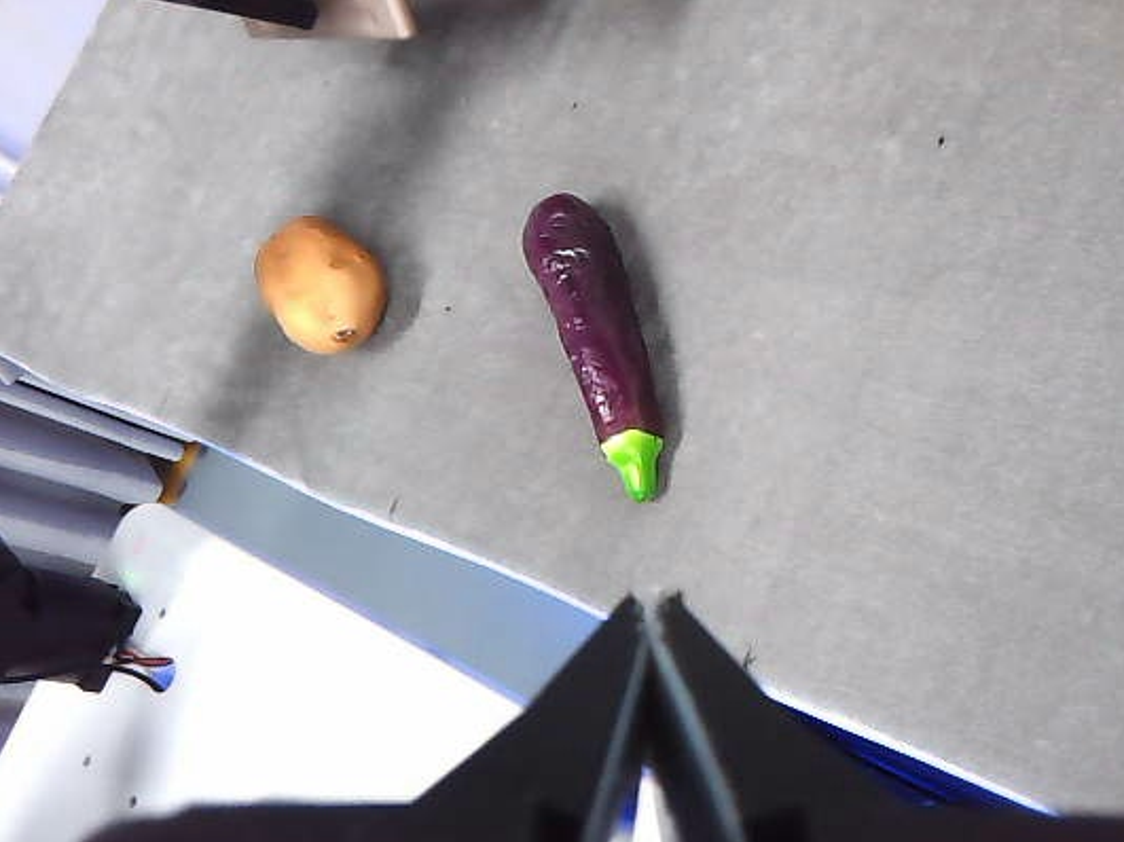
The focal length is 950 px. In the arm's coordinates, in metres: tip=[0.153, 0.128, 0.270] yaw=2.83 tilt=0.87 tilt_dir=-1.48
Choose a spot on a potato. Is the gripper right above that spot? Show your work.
Potato: at (322, 286)
Where the gripper would land: (948, 763)
Offset right in the image ≈ -0.292 m
Offset up in the image ≈ 0.246 m
Image right, in the arm's axes = (cos(yaw), sin(yaw)) = (cos(2.83), sin(2.83)) = (-0.952, 0.307)
Image up, in the arm's axes = (-sin(yaw), cos(yaw)) = (-0.307, -0.952)
Move = offset right × image right + offset up × image up = -0.292 × (-0.952, 0.307) + 0.246 × (-0.307, -0.952) = (0.202, -0.324) m
Goal = tip + move = (0.153, 0.128) + (0.202, -0.324) = (0.355, -0.196) m
Distance to move = √(0.202² + (-0.324)²) = 0.382 m
Lined up (within 0.02 m)? 0.382 ≥ 0.02, so no
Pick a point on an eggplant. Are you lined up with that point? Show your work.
Eggplant: at (595, 335)
Where the gripper would land: (948, 763)
Offset right in the image ≈ -0.134 m
Offset up in the image ≈ 0.190 m
Image right, in the arm's axes = (cos(yaw), sin(yaw)) = (cos(2.83), sin(2.83)) = (-0.952, 0.307)
Image up, in the arm's axes = (-sin(yaw), cos(yaw)) = (-0.307, -0.952)
Move = offset right × image right + offset up × image up = -0.134 × (-0.952, 0.307) + 0.190 × (-0.307, -0.952) = (0.069, -0.222) m
Goal = tip + move = (0.153, 0.128) + (0.069, -0.222) = (0.222, -0.094) m
Distance to move = √(0.069² + (-0.222)²) = 0.232 m
Lined up (within 0.02 m)? 0.232 ≥ 0.02, so no
